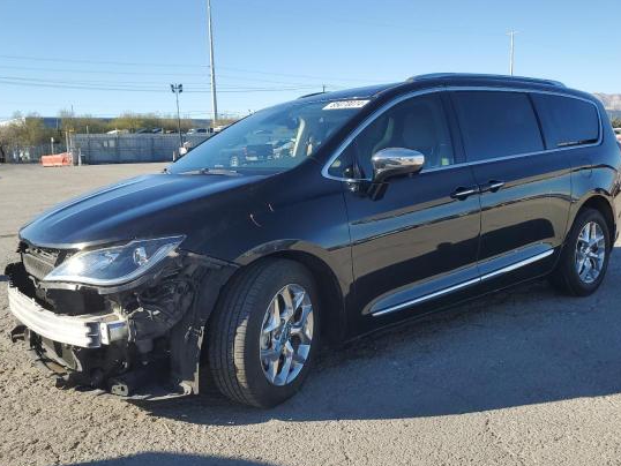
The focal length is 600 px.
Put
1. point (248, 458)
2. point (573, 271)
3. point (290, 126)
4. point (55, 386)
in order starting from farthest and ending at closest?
point (573, 271) → point (290, 126) → point (55, 386) → point (248, 458)

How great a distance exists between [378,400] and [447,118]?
6.94ft

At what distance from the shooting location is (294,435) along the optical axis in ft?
10.1

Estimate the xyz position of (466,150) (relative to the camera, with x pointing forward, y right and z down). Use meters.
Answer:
(4.40, 1.15, -0.61)

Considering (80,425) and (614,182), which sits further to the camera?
(614,182)

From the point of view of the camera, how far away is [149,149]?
7396 cm

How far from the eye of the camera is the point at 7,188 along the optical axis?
74.7 ft

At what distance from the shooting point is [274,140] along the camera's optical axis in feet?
13.7

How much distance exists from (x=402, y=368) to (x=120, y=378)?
71.0 inches

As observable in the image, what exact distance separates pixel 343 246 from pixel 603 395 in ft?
5.81

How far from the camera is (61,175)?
3268 cm

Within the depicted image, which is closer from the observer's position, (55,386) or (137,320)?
(137,320)

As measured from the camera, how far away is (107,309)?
2.97 meters

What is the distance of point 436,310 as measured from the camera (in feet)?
13.8

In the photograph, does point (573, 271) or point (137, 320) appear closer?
point (137, 320)

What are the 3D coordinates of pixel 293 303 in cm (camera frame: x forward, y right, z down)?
(343, -10, 41)

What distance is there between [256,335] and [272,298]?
22cm

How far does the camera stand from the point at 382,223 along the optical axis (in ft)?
12.3

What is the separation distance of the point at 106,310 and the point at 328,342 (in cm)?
140

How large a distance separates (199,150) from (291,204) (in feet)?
5.44

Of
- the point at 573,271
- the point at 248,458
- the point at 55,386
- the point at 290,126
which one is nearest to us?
the point at 248,458

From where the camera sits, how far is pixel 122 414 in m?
3.35

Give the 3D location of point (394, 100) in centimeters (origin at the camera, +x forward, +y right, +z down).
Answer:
(409, 57, -90)
